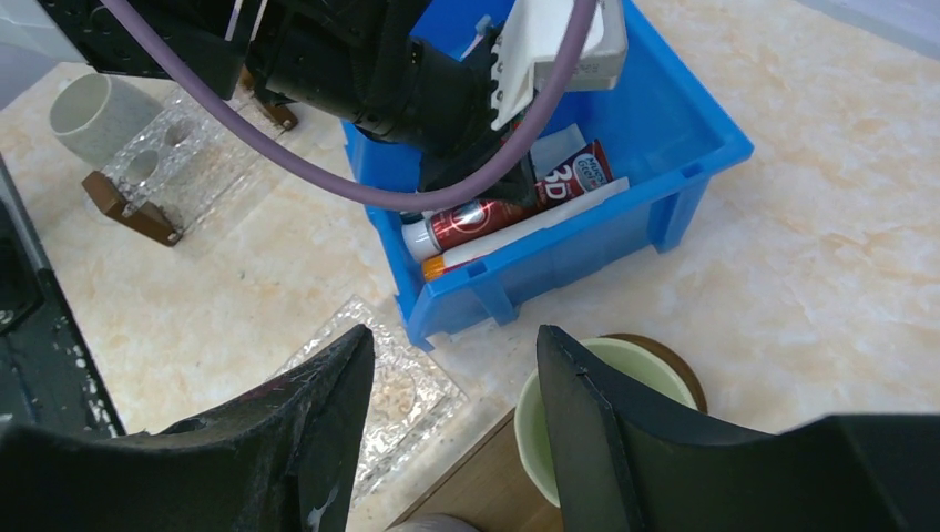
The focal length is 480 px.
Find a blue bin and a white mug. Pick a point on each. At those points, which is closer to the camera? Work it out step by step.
Blue bin: at (674, 141), depth ≈ 32.3 cm
White mug: at (102, 110), depth ≈ 45.7 cm
Depths: 32.3 < 45.7
Closer to the camera: blue bin
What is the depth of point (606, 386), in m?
0.094
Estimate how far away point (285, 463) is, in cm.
7.5
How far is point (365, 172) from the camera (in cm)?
37.1
